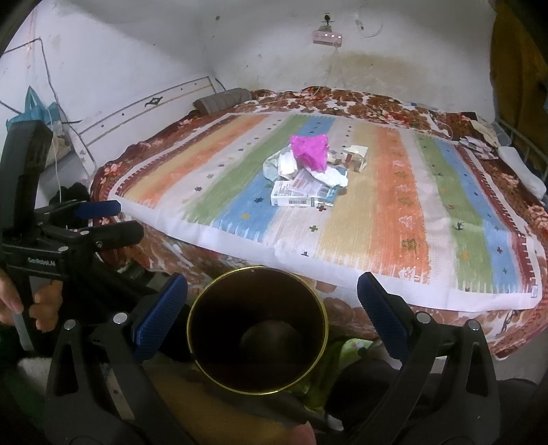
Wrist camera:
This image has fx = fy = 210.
true distance the bin at 257,332 to the carton at 298,196	39.4 cm.
pixel 198,179 distance from the pink wrapper at 310,150	33.9 cm.
camera-to-pink wrapper at 310,150 distance	40.9 cm.
depth difference (the bin at 257,332 farther than the carton at 298,196)	10.7 cm.
depth at pixel 237,81	138.6 cm.
pixel 141,244 vs pixel 146,301 nearer	Pixel 146,301.
nearest to cam (pixel 216,380|pixel 425,110)	Pixel 216,380.
